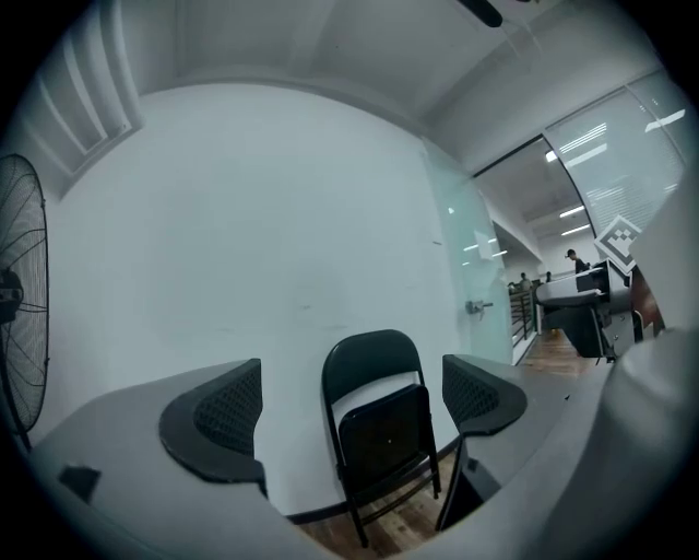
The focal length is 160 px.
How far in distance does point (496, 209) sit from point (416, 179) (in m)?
2.606

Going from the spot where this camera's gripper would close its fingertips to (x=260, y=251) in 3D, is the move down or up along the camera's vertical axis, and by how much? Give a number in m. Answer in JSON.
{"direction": "up", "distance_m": 0.152}

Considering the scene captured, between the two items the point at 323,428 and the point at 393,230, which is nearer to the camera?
the point at 323,428

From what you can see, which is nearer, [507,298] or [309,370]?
[309,370]

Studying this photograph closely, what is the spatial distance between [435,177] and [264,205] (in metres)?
1.202

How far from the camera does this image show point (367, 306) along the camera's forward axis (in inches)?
26.27

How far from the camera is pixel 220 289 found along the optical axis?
0.453m

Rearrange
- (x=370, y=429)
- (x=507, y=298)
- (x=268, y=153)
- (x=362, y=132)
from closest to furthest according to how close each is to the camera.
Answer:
(x=370, y=429)
(x=268, y=153)
(x=362, y=132)
(x=507, y=298)

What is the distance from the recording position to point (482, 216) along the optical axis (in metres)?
1.255

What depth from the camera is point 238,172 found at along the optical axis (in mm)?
537

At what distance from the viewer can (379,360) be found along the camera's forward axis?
60.0 cm

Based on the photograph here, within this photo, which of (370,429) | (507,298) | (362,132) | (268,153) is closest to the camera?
(370,429)

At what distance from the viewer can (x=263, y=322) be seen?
0.495m

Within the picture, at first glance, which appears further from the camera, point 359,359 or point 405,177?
point 405,177

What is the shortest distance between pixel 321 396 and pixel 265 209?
0.725m

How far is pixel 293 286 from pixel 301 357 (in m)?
0.248

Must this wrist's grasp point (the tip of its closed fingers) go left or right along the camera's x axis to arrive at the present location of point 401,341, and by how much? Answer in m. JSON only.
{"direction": "right", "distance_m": 0.192}

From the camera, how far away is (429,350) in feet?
2.518

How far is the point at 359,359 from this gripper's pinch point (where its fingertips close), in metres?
0.514

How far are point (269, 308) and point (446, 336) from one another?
895 mm

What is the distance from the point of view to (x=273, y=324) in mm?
507

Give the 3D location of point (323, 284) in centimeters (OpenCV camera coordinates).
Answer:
(-11.3, 2.2, 60.9)

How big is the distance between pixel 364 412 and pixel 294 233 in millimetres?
689

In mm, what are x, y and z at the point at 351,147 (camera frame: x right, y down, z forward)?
(-19, -774, 821)

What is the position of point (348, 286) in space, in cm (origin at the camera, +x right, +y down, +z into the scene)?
(-2.1, 2.8, 65.1)

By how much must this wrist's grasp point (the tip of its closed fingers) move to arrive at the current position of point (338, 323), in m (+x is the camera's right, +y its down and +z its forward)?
(-0.069, 0.112, 0.493)

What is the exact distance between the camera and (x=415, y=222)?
35.60 inches
